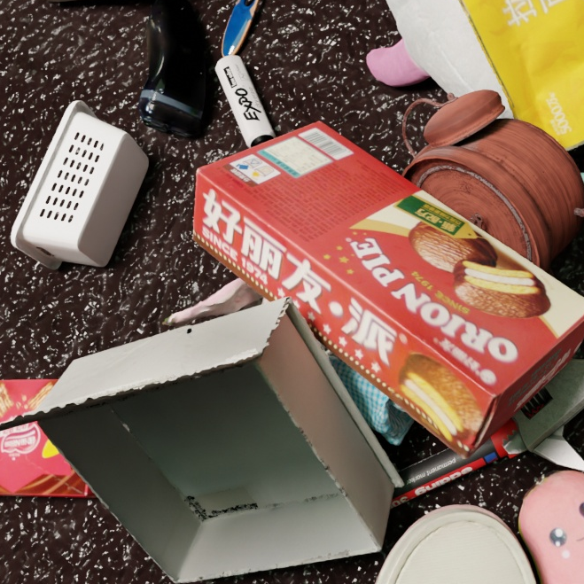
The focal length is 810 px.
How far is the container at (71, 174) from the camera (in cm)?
66.4
